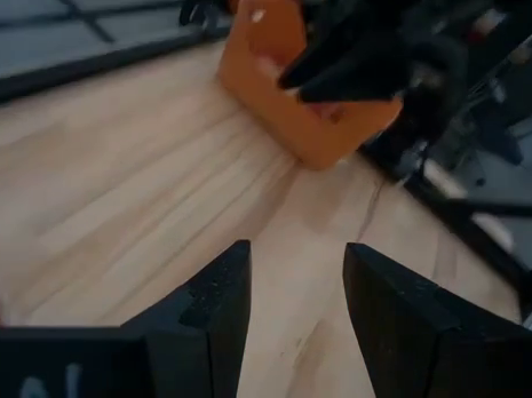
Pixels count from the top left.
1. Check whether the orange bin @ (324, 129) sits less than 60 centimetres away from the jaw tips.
yep
